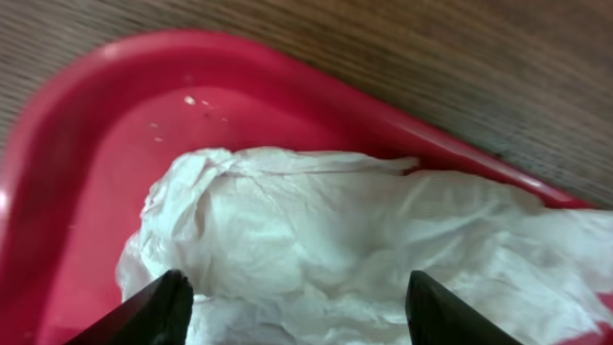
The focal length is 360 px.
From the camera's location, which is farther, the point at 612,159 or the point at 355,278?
the point at 612,159

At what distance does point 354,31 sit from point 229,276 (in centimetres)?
8.0

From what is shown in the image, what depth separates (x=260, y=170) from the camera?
0.105 metres

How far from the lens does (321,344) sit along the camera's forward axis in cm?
10.9

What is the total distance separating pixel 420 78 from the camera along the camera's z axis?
4.34 inches

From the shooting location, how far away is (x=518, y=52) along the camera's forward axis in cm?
11.2

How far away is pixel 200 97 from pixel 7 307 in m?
0.085

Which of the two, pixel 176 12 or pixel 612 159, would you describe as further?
pixel 612 159

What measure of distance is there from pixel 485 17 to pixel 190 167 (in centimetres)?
9.9

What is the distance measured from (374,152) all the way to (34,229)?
0.101 meters

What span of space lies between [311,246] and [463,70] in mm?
72

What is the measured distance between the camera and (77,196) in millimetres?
103

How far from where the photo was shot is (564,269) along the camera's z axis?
12.4 cm

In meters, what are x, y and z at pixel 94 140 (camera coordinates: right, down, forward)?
(-0.059, -0.009, 0.097)

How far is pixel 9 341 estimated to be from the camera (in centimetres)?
11.2

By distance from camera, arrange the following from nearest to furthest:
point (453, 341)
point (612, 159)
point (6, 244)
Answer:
point (453, 341), point (6, 244), point (612, 159)

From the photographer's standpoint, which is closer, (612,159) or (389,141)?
(389,141)

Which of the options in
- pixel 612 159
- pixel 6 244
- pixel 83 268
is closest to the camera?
pixel 6 244

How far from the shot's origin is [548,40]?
11.3 cm

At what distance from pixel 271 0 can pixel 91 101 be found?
54mm

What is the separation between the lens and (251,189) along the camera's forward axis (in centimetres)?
10.4

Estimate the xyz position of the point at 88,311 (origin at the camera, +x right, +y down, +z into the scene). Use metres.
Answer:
(-0.073, 0.047, 0.118)

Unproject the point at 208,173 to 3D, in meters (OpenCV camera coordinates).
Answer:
(-0.028, 0.000, 0.102)
